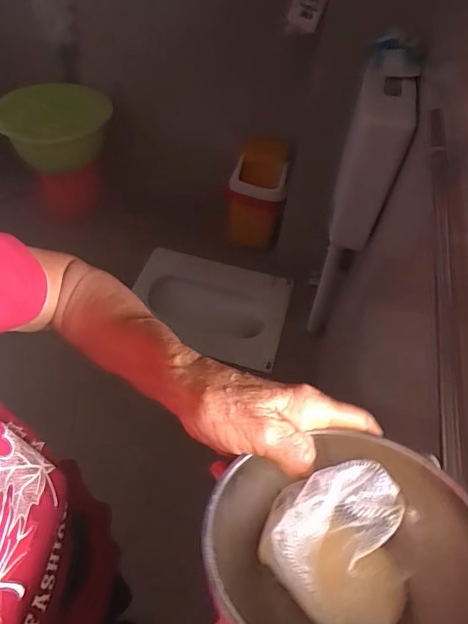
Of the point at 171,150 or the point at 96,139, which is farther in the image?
the point at 171,150

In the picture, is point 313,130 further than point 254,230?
No

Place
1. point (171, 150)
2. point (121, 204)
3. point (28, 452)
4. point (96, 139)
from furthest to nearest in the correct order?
1. point (121, 204)
2. point (171, 150)
3. point (96, 139)
4. point (28, 452)

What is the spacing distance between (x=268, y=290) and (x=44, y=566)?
1544 mm

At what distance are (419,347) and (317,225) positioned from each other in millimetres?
629

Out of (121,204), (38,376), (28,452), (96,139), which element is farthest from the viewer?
(121,204)

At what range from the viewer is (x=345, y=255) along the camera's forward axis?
57.77 inches

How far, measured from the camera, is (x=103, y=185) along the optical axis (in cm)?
205.6

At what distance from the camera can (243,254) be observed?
1.993 metres

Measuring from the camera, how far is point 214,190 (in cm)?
187.3

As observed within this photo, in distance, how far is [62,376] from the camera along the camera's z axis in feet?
2.151

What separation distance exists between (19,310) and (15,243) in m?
0.053

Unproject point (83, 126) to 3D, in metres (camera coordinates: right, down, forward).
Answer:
(-0.534, -0.659, 1.588)

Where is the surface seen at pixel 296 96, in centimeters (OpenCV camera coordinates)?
(22.7, -77.8, 161.5)

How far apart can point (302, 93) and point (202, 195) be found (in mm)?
573

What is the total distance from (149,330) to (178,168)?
1.733 metres

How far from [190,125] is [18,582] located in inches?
69.13

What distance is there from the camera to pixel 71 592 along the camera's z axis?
40.3 centimetres

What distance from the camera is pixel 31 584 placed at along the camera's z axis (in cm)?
33.5

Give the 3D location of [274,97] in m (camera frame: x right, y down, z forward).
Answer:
(0.150, -0.787, 1.643)

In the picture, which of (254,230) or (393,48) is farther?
(254,230)

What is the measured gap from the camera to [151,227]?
213.2 cm

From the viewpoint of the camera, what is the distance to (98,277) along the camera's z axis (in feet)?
1.238
